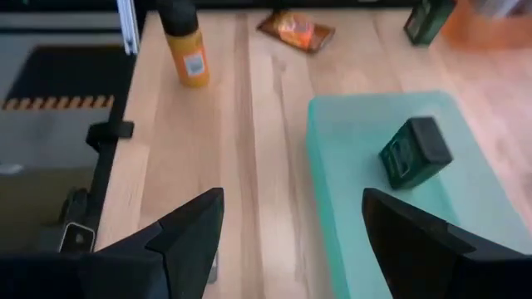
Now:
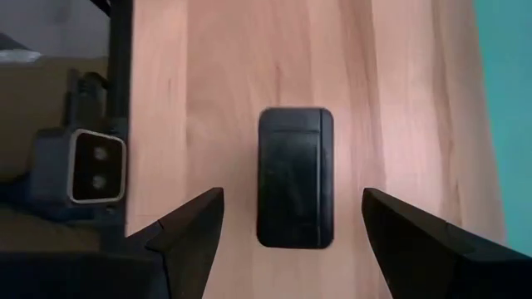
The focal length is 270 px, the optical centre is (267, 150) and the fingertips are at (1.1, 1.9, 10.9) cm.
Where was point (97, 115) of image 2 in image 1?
[80, 214]
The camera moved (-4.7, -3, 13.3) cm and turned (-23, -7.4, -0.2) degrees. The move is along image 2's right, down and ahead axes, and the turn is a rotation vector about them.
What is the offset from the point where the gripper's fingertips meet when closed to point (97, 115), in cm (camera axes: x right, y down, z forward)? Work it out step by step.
Same point in image 1: (80, 214)
Lens distortion: small, but the point shifts too little to triangulate reliably
Depth ≈ 18.2 cm
Right of the camera = (x − centre x) × depth ÷ focal length = (97 − 267) × 18.2 ÷ 270 = -11.5 cm
Down from the camera = (y − centre y) × depth ÷ focal length = (115 − 150) × 18.2 ÷ 270 = -2.4 cm
Offset = (right, down, depth) − fingertips = (-11.5, -2.4, 18.2) − (1.1, 1.9, 10.9) = (-12.6, -4.3, 7.3) cm
Between the fingers? no
